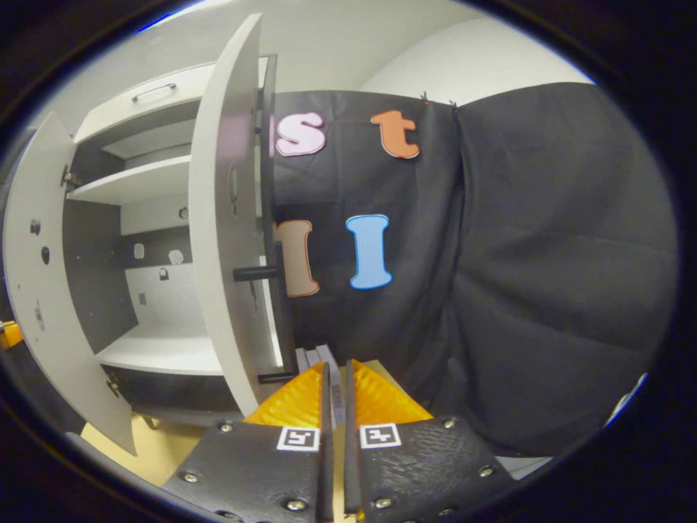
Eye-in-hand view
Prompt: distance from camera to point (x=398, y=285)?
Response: 30.9 inches

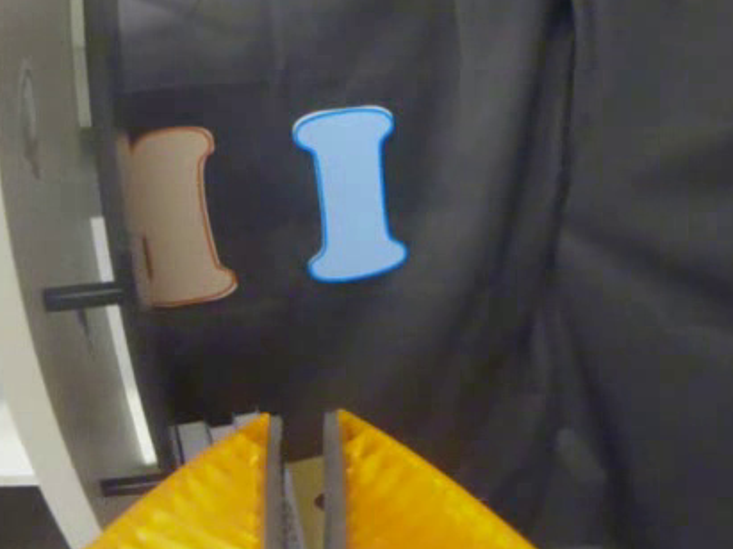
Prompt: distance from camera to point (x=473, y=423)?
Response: 38.2 inches

